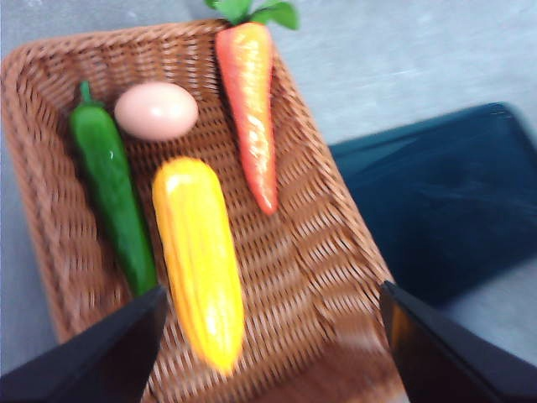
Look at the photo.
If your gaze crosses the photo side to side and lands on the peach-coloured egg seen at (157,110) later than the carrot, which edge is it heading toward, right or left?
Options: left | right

left

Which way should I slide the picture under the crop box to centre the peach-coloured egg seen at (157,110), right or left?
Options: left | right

right

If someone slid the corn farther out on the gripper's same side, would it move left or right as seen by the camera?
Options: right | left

left

